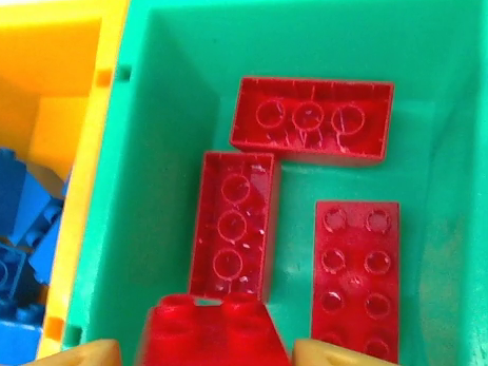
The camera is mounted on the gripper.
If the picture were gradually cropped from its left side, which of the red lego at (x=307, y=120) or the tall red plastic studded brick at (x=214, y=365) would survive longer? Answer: the red lego
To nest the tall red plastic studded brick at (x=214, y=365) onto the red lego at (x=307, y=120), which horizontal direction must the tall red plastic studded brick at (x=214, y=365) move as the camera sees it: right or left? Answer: right
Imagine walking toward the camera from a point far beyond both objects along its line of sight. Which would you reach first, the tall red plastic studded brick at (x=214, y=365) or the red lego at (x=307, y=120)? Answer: the red lego
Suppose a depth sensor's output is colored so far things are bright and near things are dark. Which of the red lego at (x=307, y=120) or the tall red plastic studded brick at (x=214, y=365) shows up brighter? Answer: the red lego
